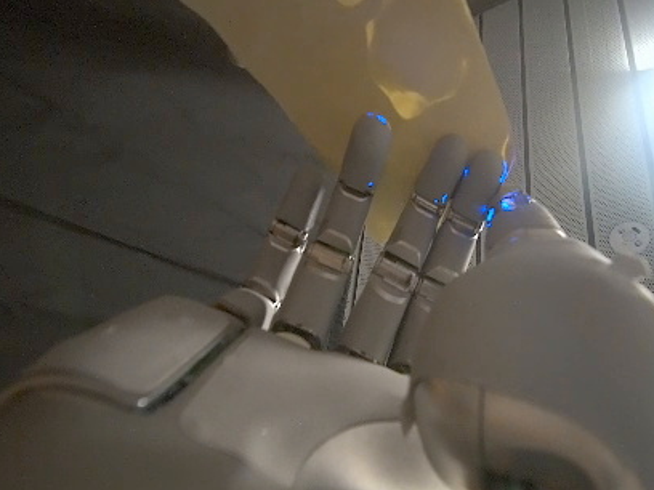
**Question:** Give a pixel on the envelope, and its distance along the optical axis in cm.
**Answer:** (347, 40), 12 cm

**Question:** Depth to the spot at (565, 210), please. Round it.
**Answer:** 126 cm

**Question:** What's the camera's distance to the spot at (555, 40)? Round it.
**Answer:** 158 cm

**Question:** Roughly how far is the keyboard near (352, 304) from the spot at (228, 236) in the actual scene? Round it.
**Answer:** no keyboard in this image

